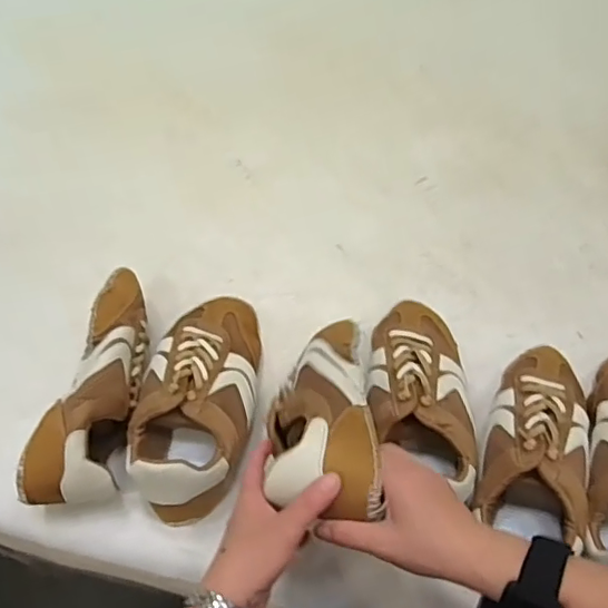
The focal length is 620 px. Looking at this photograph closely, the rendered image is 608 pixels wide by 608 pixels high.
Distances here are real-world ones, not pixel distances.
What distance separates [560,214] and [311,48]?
42.8 centimetres

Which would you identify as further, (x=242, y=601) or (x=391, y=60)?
(x=391, y=60)

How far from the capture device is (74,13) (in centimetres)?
102.2

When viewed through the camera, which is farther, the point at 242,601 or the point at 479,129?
the point at 479,129

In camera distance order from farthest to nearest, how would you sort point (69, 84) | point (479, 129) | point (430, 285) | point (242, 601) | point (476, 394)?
point (69, 84) > point (479, 129) > point (430, 285) > point (476, 394) > point (242, 601)

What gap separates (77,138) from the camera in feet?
2.909

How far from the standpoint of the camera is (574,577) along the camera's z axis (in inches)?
13.55

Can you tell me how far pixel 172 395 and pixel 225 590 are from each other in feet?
0.738

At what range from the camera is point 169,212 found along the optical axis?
0.785 metres

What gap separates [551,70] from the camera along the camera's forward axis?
855mm

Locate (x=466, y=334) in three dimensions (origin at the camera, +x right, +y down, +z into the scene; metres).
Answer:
(0.170, 0.036, 0.654)

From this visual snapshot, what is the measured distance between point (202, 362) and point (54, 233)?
0.327m

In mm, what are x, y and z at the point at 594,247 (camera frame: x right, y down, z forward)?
(315, -55, 694)

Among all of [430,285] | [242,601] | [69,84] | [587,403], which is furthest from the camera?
[69,84]

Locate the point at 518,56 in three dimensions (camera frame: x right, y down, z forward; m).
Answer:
(0.281, -0.313, 0.878)

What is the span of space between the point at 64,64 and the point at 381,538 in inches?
33.16

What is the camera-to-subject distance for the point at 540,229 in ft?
2.351

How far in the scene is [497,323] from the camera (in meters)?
0.658

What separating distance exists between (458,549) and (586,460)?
0.198 metres

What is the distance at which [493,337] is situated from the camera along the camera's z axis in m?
0.651

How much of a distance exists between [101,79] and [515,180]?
581 millimetres

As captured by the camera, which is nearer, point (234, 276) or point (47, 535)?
point (47, 535)

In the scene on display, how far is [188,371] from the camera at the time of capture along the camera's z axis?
58.6 centimetres
